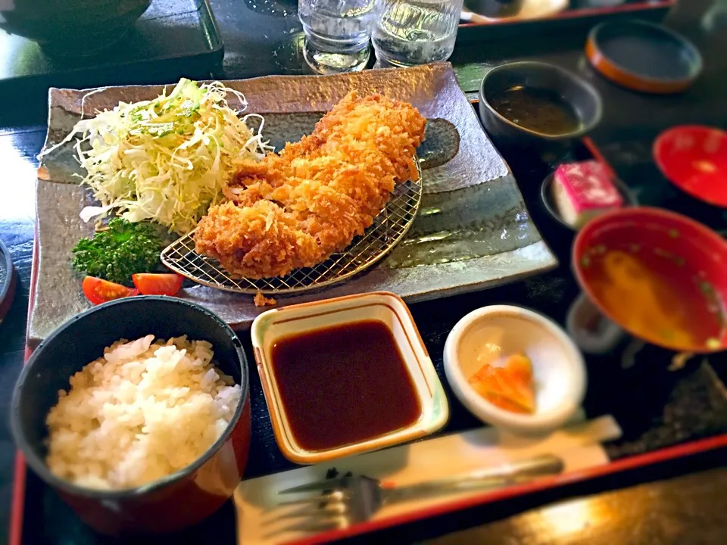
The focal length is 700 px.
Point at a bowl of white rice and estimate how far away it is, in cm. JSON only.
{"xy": [136, 414], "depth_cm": 33.0}
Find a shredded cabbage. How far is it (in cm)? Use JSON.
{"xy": [164, 154], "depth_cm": 50.6}
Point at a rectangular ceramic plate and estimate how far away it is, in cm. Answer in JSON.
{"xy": [419, 267], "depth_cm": 47.5}
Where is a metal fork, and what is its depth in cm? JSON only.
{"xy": [377, 495], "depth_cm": 34.4}
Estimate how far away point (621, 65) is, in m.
0.291
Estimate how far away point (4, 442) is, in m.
0.306
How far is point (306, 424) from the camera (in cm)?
36.9
